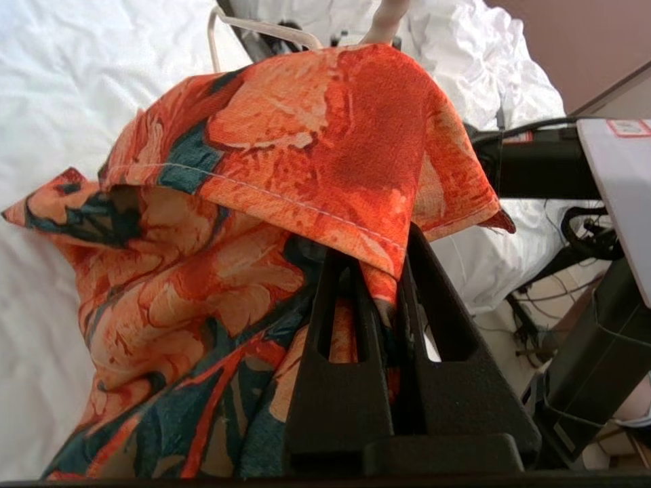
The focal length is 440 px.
Of pixel (x=30, y=452) and pixel (x=155, y=67), which lies nearer to the camera? Answer: pixel (x=30, y=452)
Depth-wise, pixel (x=530, y=268) or pixel (x=47, y=74): which comes first? Answer: pixel (x=47, y=74)
Let me check the distance from pixel (x=530, y=268) to pixel (x=155, y=67). Answer: 0.970 m
What's the camera depth reading for pixel (x=169, y=74)? Answer: 0.652 m
Depth to pixel (x=499, y=47), please. Answer: 1.374 m
How far away does pixel (x=1, y=335) sit from the point where this was shot? Answer: 0.377 m
Give me the direct distance from pixel (x=47, y=74) to pixel (x=1, y=335). Answer: 0.311 m
